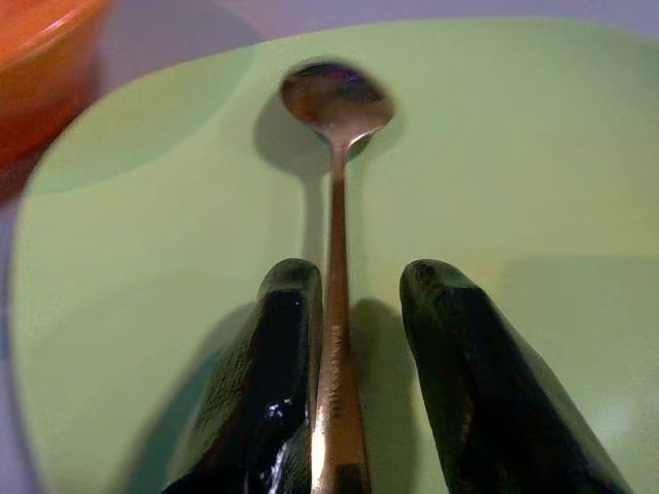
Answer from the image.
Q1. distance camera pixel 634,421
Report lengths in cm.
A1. 9.7

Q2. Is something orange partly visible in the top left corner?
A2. Yes, it is.

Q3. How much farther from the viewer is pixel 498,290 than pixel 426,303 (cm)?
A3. 3.1

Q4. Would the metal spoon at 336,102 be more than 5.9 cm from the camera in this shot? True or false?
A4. true

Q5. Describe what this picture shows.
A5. Two dark gripper fingers are on either side of the handle of a shiny, copper-coloured spoon over a light green surface.

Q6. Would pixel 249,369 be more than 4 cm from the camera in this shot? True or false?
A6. true

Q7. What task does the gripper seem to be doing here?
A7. It seems to be picking up or putting down a spoon.

